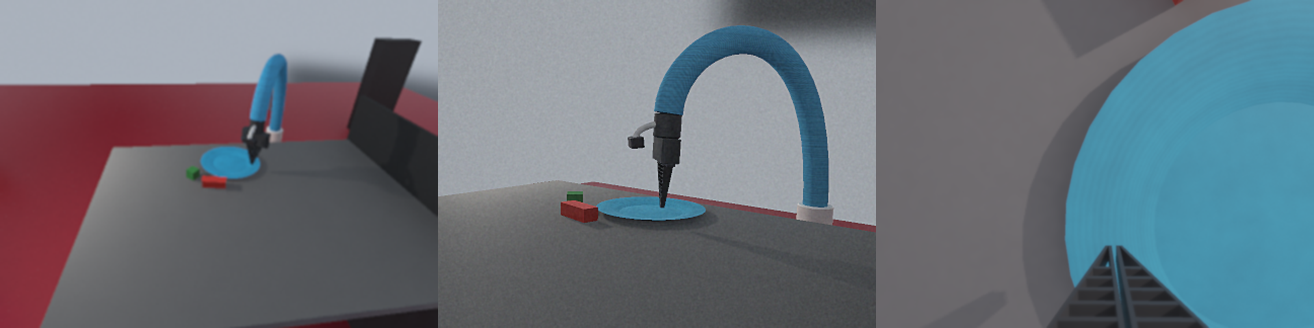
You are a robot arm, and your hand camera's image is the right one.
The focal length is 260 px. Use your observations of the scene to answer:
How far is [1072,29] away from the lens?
160 millimetres

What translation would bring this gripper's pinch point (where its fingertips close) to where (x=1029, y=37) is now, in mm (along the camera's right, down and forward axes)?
(-50, -124, 23)

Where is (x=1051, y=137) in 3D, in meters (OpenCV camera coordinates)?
(-0.028, -0.017, 0.167)

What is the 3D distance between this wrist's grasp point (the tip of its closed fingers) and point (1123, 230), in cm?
2.8

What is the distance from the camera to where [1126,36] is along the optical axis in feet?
0.526

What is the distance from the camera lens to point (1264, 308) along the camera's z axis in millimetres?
177

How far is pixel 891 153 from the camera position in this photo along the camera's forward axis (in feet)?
0.552

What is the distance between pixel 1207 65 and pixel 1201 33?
0.058 ft

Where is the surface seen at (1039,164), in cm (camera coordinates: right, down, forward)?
(-3.6, 0.0, 16.9)

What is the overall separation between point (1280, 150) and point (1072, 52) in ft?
0.471

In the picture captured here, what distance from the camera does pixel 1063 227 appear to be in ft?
0.571

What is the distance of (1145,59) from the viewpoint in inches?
5.79

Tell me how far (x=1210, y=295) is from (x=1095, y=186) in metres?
0.109

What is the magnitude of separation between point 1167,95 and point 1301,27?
83 mm

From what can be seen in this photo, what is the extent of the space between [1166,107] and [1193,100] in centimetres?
1.7

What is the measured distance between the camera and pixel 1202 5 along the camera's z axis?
158 mm

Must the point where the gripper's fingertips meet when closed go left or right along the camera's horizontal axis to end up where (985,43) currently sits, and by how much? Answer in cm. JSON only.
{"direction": "left", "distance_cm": 7.7}

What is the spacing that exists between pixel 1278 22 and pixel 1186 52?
53 millimetres

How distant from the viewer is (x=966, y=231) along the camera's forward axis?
0.572 ft

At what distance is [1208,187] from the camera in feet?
0.548

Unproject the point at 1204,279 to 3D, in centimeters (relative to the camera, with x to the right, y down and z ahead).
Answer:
(7.2, 7.7, 17.4)
